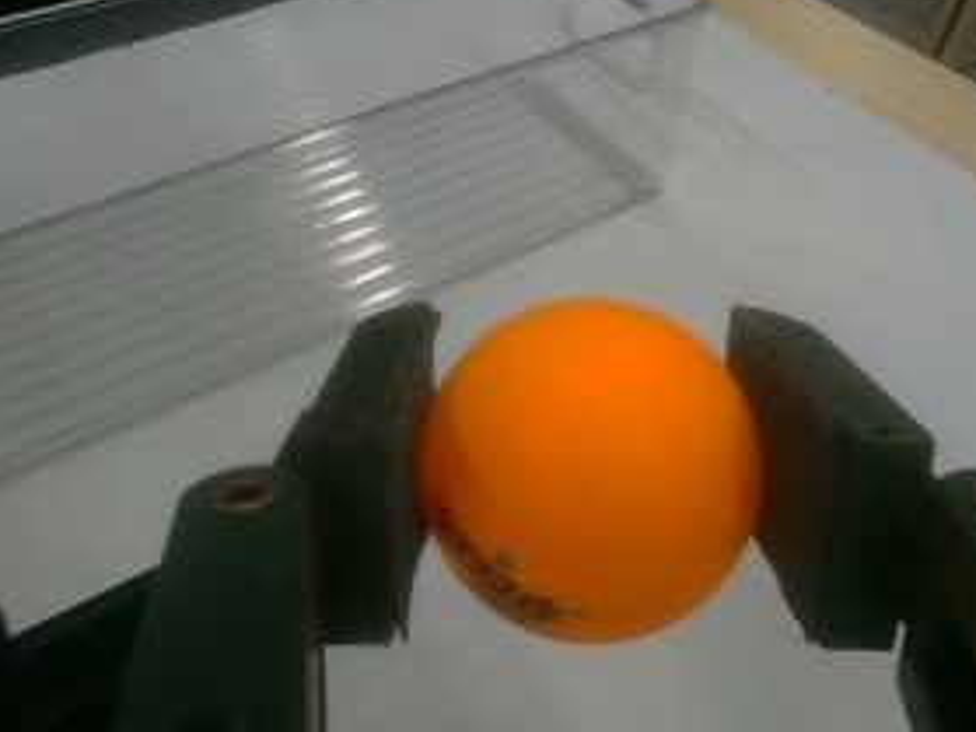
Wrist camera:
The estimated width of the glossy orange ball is 1.4in.
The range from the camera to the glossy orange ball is 2.9in.
